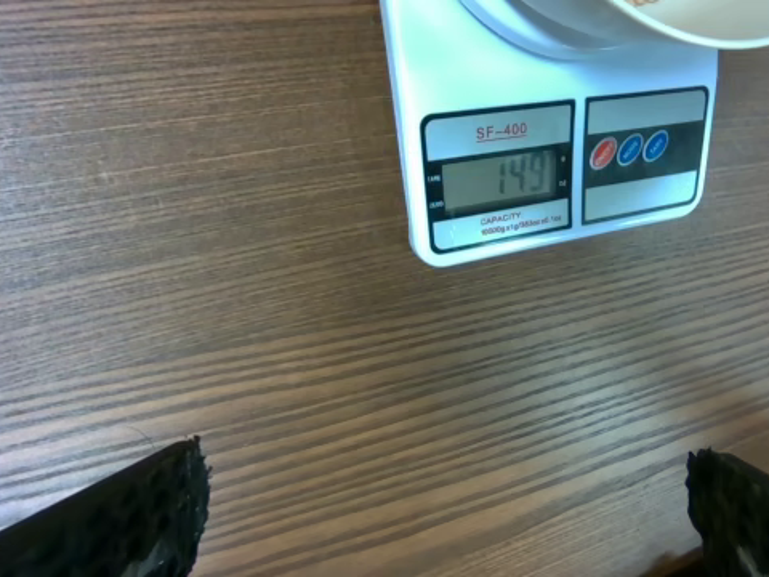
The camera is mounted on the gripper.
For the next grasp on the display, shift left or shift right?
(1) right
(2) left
1
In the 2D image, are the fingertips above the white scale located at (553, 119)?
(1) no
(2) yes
1
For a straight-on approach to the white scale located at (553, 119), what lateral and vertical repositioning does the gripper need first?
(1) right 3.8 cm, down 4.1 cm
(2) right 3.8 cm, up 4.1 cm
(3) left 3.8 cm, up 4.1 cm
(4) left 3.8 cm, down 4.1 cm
2
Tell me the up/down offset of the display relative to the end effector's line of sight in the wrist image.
up 1.9 cm
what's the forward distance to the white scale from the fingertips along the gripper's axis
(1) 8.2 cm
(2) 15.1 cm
2
